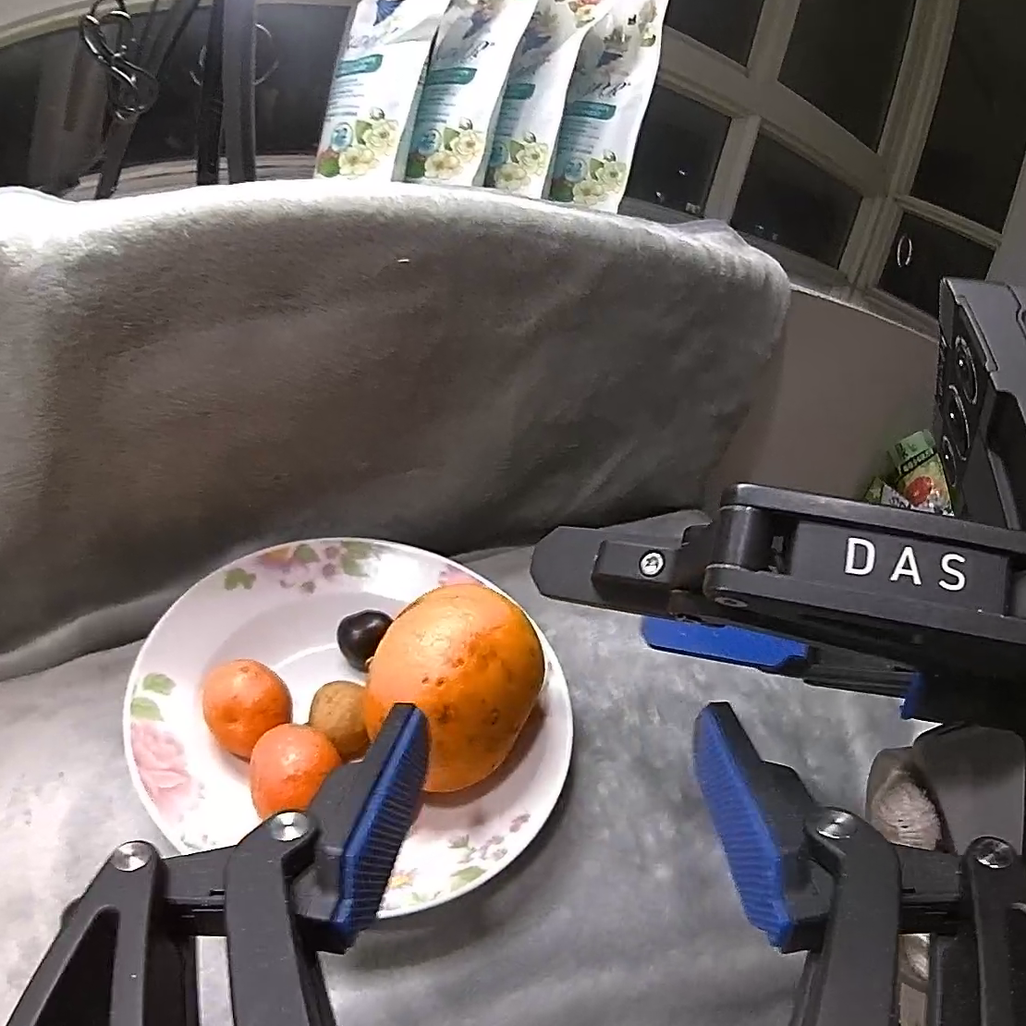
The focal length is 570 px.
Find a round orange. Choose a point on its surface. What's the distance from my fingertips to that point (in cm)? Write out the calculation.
Where the fingertips would meet: at (561, 715), depth ≈ 13.1 cm
Round orange: at (462, 655), depth ≈ 17.0 cm
Forward = object depth - fingertip depth = 17.0 - 13.1 = 3.9 cm
Right of the fingertips ≈ -3.0 cm
Down from the fingertips ≈ -0.8 cm
Straight-line distance = sqrt(forward^2 + right^2 + down^2) = sqrt(3.9^2 + (-3.0)^2 + (-0.8)^2) = 5.0 cm
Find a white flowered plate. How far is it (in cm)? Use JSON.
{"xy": [273, 605], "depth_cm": 23.7}
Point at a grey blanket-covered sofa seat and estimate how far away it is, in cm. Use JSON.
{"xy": [319, 338], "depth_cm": 20.3}
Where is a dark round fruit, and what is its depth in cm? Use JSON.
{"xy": [360, 630], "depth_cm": 23.3}
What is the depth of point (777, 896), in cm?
6.5
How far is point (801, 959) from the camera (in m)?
0.165
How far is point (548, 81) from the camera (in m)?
0.307
